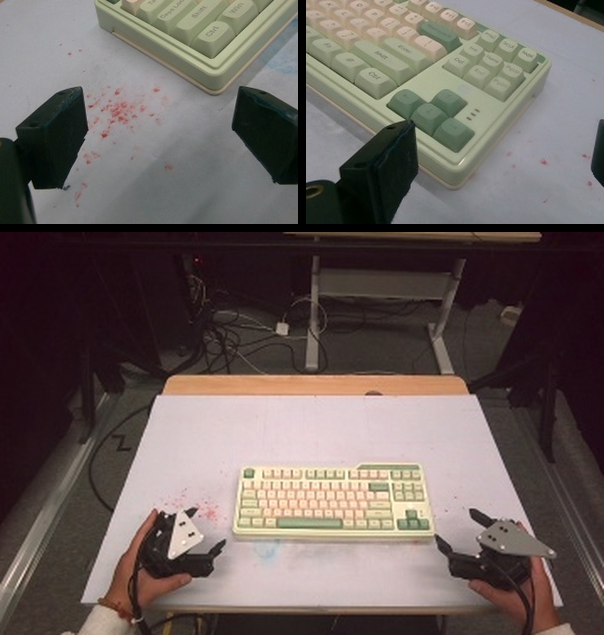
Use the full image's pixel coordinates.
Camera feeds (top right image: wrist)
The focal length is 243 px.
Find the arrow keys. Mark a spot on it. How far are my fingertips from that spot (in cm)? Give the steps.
Where the fingertips would meet: at (504, 141), depth ≈ 11.2 cm
Arrow keys: at (430, 116), depth ≈ 14.8 cm
Forward = object depth - fingertip depth = 14.8 - 11.2 = 3.6 cm
Right of the fingertips ≈ -4.2 cm
Down from the fingertips ≈ -1.3 cm
Distance = √(forward² + right² + down²) = √(3.6² + (-4.2)² + (-1.3)²) = 5.7 cm
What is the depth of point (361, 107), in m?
0.154
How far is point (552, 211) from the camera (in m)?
0.158
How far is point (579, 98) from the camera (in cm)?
25.2
